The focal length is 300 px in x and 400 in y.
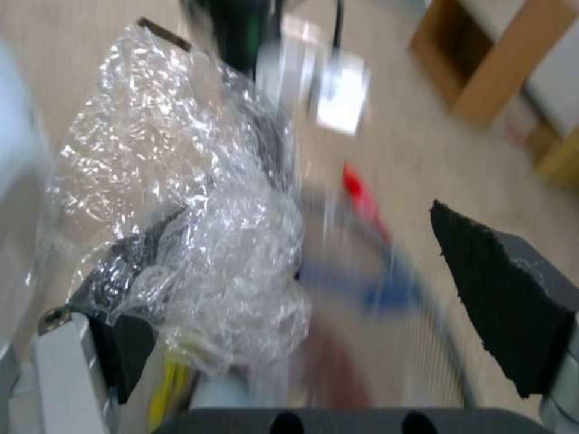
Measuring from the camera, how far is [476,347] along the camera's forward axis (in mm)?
658

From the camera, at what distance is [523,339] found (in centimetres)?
8.1

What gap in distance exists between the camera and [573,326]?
2.82 inches

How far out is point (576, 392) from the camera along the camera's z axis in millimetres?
72

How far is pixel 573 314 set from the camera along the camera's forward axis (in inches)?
2.80
